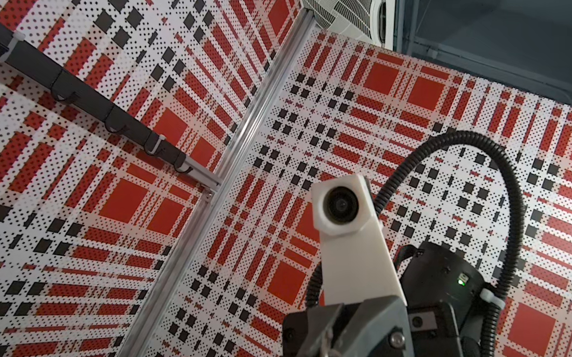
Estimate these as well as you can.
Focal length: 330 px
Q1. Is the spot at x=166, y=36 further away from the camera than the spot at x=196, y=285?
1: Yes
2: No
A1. 2

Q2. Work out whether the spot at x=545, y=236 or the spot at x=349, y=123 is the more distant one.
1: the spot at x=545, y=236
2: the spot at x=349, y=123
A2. 2

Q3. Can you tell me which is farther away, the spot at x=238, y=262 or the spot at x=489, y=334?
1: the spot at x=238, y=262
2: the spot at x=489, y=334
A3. 1

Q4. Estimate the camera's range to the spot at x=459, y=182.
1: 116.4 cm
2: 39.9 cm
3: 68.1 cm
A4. 3

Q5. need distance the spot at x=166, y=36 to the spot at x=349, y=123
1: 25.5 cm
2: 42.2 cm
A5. 2

